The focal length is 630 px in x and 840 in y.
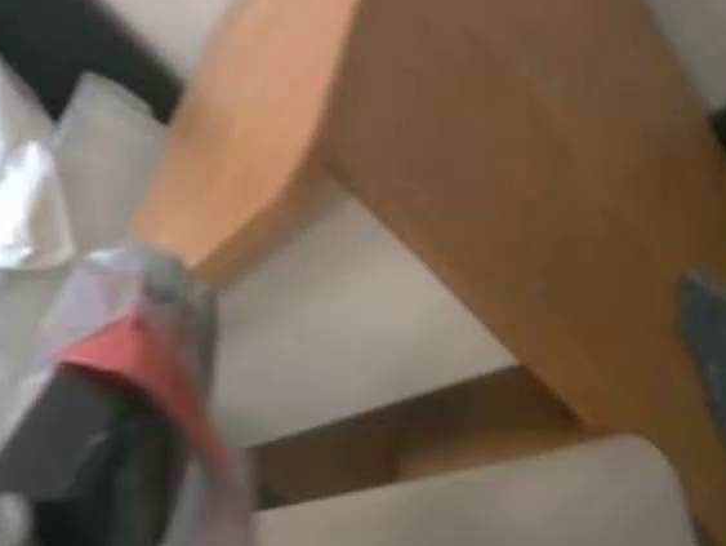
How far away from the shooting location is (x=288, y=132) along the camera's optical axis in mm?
320

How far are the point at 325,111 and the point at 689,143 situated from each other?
1.397 ft

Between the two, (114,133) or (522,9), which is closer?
(522,9)

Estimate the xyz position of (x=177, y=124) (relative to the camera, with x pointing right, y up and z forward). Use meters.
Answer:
(-0.198, 0.119, 0.682)

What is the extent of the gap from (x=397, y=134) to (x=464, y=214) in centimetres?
5.2

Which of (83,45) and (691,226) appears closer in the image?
(691,226)

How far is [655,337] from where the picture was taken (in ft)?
1.479

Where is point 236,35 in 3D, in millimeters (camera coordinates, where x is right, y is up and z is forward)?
(-117, 165, 593)

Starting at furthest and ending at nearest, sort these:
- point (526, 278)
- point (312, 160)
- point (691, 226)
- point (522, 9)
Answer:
1. point (691, 226)
2. point (522, 9)
3. point (526, 278)
4. point (312, 160)

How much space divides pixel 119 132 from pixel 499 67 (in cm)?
51.9

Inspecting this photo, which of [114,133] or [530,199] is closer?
[530,199]

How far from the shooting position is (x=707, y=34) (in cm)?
57.4

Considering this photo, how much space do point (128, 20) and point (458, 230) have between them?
58.3cm

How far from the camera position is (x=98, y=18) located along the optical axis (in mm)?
762

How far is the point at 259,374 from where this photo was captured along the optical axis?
0.487 meters

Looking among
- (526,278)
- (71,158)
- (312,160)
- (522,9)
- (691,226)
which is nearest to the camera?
(312,160)

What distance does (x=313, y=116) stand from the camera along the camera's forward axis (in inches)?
11.68

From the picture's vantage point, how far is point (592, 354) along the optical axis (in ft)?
1.295

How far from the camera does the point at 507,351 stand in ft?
1.177

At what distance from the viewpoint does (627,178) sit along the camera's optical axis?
473 millimetres

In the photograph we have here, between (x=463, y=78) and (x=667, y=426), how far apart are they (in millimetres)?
242

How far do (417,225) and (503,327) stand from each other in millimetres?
74

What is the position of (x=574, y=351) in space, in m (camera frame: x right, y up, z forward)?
(0.131, -0.037, 0.382)
